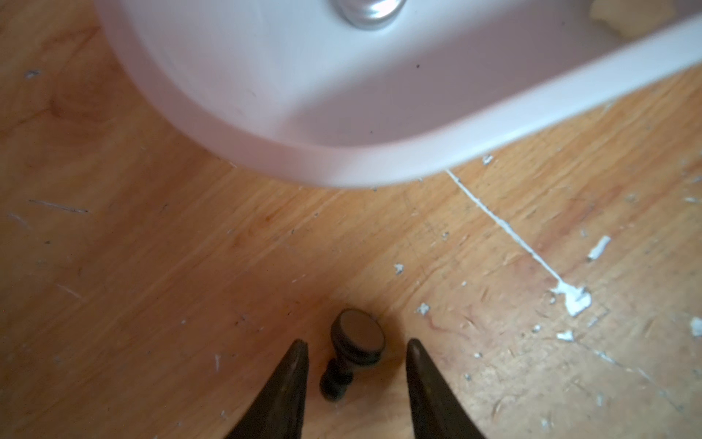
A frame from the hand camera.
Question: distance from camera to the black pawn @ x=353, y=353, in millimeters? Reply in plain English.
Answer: It's about 85mm away.

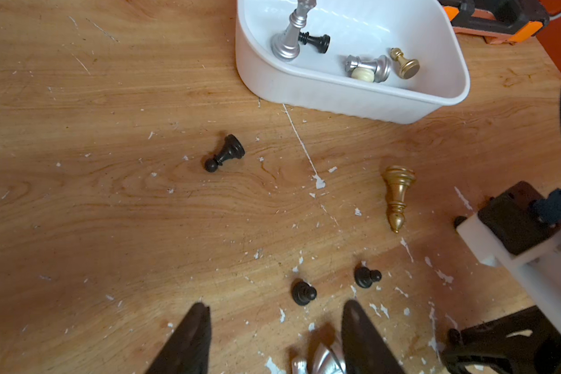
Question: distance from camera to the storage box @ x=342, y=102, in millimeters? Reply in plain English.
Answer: It's about 285mm away.

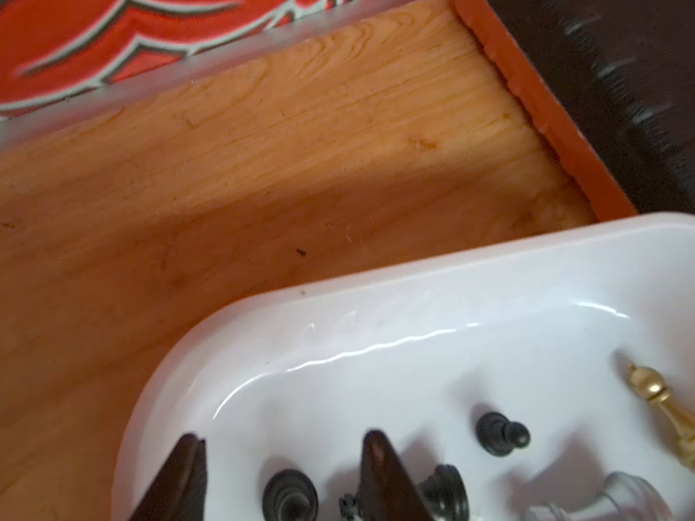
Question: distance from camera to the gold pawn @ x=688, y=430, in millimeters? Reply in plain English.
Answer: It's about 185mm away.

